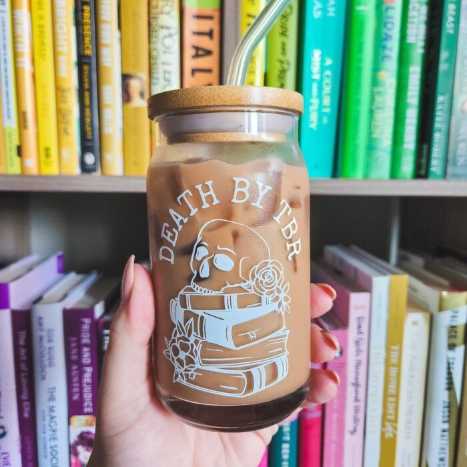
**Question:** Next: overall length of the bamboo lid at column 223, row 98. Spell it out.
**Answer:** Eight centimetres.

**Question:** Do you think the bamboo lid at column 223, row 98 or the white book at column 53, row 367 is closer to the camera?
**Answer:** The bamboo lid.

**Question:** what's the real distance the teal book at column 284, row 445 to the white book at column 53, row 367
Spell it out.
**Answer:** Eighteen centimetres.

